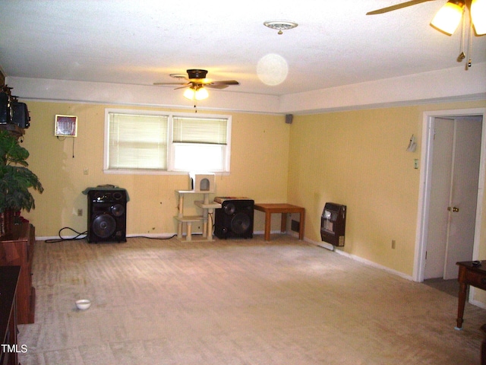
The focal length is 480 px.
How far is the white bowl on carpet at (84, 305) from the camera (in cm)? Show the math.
Endpoints: (75, 304), (90, 304)
Actual size ≈ 14.2 cm
Size in pixels = 90 - 75 = 15 px
Distance from the camera = focal length × actual size / size in pixels = 480 × 14.2 / 15 = 454.4 cm
